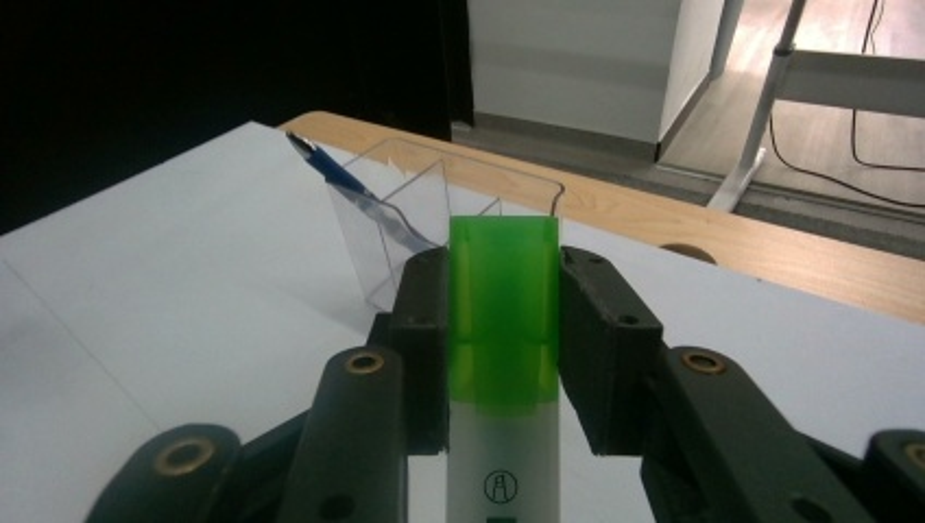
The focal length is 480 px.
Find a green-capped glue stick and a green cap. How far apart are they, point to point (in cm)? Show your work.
Green-capped glue stick: at (502, 460), depth ≈ 9.3 cm
Green cap: at (502, 245), depth ≈ 9.3 cm
Offset across the image ≈ 4.2 cm
Depth offset = 9.3 - 9.3 = 0.0 cm
Total distance = √(offset across the image² + depth offset²) = √(4.2² + 0.0²) = 4.2 cm
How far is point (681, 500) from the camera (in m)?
0.065
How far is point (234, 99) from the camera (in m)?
1.288
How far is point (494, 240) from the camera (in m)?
0.093
